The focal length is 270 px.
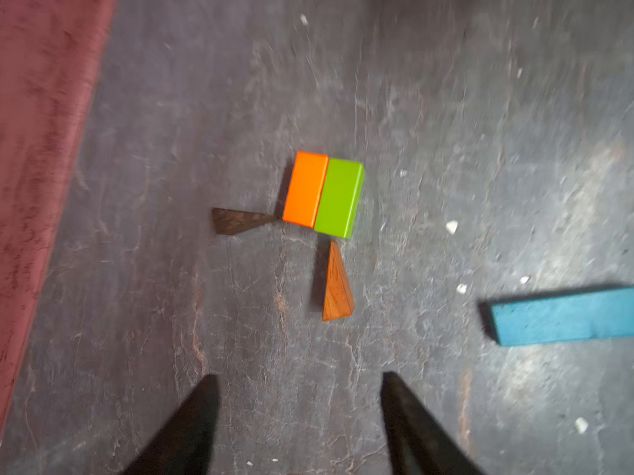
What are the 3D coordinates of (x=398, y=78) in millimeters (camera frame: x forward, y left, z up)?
(249, -73, 136)

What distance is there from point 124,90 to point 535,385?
0.519 meters

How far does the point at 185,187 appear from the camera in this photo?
0.990 ft

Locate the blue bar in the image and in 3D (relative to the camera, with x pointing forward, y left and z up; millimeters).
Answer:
(572, 316), at (199, -178, -52)

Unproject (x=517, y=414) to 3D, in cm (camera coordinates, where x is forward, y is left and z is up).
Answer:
(21.7, -15.3, -12.8)

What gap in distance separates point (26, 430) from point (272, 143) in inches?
20.04

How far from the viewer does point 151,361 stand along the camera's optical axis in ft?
0.995

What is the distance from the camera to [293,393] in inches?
10.26

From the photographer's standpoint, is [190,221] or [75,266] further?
[75,266]

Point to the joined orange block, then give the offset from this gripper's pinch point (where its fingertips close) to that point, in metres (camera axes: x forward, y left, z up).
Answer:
(305,189), offset (0.140, 0.005, 0.090)

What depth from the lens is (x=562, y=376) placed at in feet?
0.693

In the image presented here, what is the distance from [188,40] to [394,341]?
38.5 centimetres

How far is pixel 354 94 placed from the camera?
0.847 ft

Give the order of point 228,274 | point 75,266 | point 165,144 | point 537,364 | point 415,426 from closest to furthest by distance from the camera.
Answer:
point 415,426 → point 537,364 → point 228,274 → point 165,144 → point 75,266

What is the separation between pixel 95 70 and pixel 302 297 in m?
0.424

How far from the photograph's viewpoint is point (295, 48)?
0.275 metres

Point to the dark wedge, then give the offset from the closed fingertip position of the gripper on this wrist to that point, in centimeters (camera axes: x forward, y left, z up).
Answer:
[237,221], offset (15.5, 7.0, 6.4)

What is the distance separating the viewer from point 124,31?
0.335 metres

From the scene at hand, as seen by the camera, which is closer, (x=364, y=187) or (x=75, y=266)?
(x=364, y=187)

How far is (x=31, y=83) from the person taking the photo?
0.307 metres
